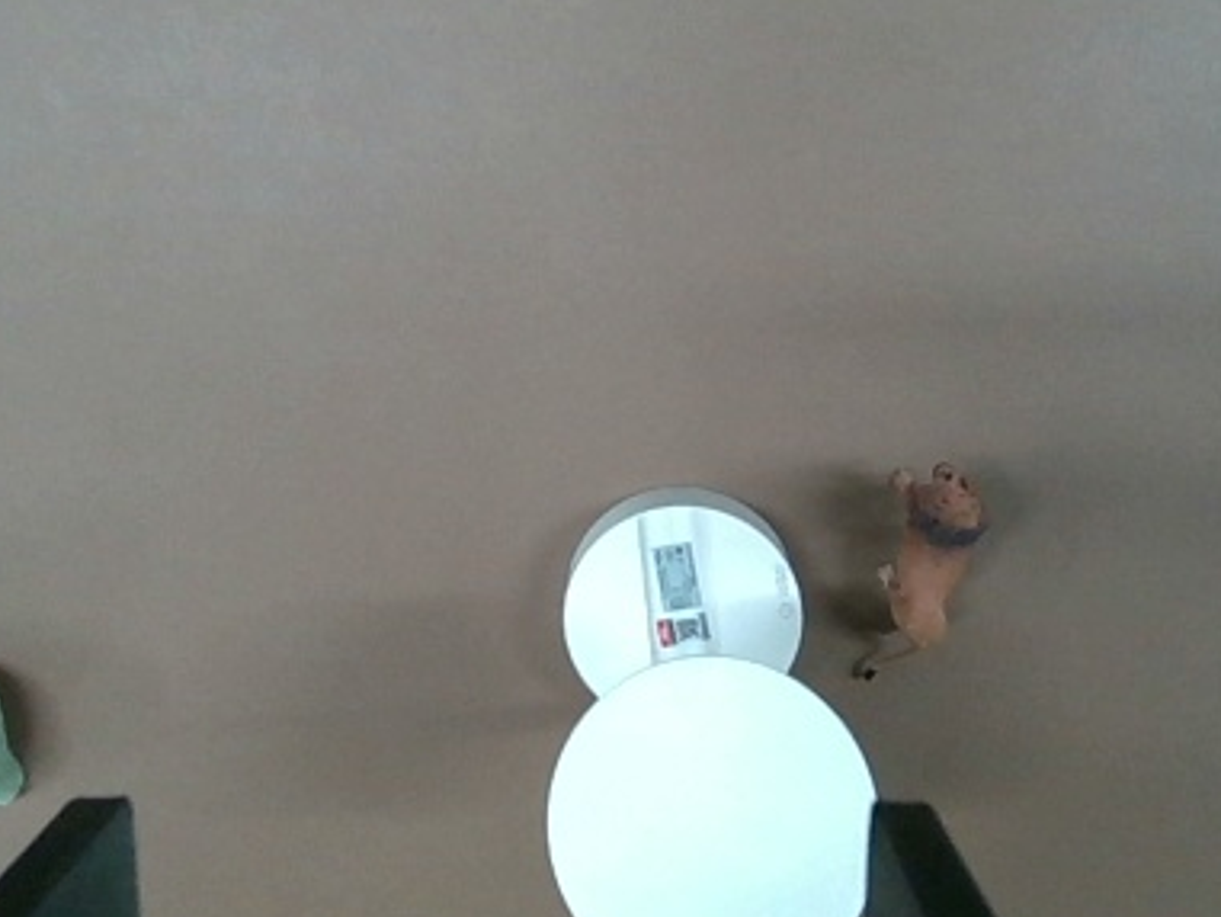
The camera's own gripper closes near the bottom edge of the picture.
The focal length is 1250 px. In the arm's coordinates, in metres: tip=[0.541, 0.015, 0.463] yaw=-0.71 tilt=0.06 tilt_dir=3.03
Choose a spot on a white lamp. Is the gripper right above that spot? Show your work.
White lamp: pixel (706, 816)
Going straight down, the gripper lands at: (606, 418)
Offset right in the picture ≈ 0.040 m
Offset up in the picture ≈ -0.117 m
Picture right, in the arm's axes = (cos(yaw), sin(yaw)) = (cos(-0.71), sin(-0.71)) = (0.758, -0.652)
Picture up, in the arm's axes = (-sin(yaw), cos(yaw)) = (0.652, 0.758)
Move = offset right × picture right + offset up × picture up = 0.040 × (0.758, -0.652) + (-0.117) × (0.652, 0.758) = (-0.046, -0.115) m
Target = tip + move = (0.541, 0.015) + (-0.046, -0.115) = (0.495, -0.100) m
Distance to move = √((-0.046)² + (-0.115)²) = 0.124 m
Lined up (within 0.02 m)? 0.124 ≥ 0.02, so no
